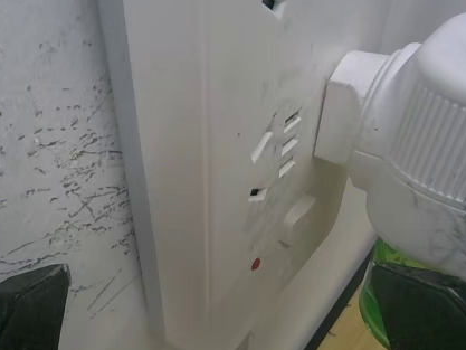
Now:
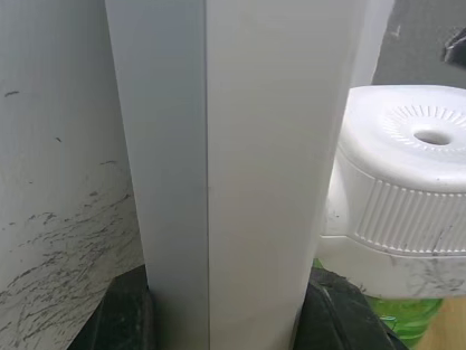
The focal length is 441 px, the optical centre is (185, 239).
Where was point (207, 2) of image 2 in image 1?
out of view
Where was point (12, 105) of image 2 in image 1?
out of view
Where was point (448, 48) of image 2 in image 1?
out of view
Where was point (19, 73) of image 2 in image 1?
out of view
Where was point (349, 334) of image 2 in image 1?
on the gripper
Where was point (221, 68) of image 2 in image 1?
out of view
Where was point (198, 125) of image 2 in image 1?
out of view
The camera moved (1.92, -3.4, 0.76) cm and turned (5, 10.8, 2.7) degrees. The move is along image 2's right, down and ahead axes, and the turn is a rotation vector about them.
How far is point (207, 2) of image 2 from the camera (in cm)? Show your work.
Match in image 1: out of view, so can't triangulate
Depth by eye: about 5.1 cm
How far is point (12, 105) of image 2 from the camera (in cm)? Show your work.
Match in image 1: out of view, so can't triangulate
Depth by eye: about 8.5 cm
